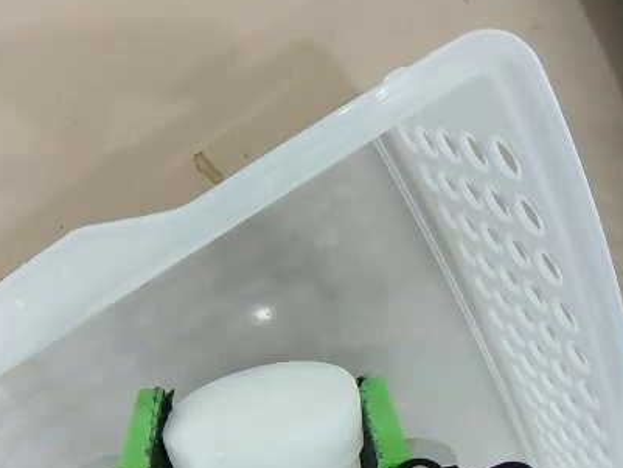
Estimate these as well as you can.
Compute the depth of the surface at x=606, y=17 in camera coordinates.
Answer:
154 mm.
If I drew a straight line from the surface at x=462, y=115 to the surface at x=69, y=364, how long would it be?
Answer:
134 mm.
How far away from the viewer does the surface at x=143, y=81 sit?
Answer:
143 mm.
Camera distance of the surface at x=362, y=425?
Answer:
135 mm.
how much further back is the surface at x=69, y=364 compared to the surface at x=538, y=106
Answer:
79 mm.
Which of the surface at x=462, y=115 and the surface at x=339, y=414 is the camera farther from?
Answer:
The surface at x=339, y=414.
